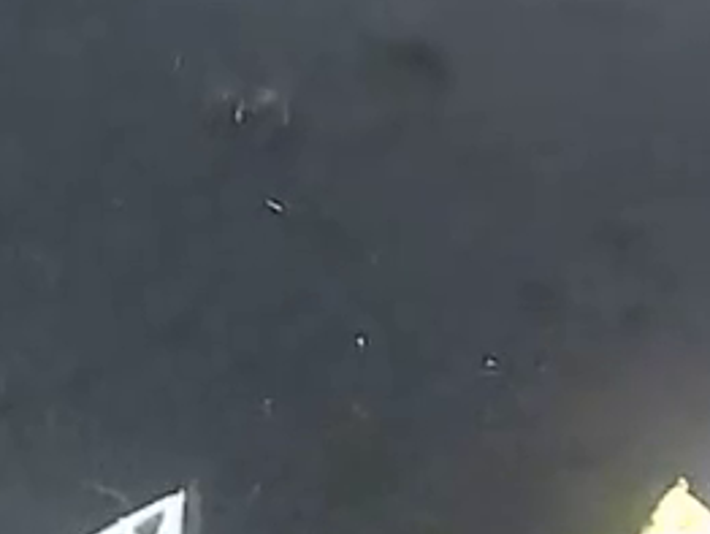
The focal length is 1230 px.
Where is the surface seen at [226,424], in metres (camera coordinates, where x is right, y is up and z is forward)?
(-0.024, -0.029, 0.227)

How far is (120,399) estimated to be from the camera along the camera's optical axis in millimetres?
229

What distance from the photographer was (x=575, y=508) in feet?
0.727

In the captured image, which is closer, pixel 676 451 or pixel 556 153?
pixel 676 451

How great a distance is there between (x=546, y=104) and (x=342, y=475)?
0.115 m

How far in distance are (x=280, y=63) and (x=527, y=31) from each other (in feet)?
0.208

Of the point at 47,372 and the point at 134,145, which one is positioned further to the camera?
the point at 134,145

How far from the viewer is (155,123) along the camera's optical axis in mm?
280

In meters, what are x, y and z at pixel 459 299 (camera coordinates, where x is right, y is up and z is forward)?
(0.021, -0.007, 0.252)

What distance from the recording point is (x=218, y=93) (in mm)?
288

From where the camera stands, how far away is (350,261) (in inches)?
10.09

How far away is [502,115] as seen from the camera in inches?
11.43

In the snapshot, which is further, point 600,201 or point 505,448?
point 600,201

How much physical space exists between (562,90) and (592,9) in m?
0.034

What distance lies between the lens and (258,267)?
25.4cm

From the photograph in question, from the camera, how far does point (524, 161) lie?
0.921ft

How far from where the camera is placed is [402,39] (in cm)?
30.6

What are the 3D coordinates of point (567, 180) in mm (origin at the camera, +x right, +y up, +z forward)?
(47, 19, 278)

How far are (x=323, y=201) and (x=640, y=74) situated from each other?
9.1cm
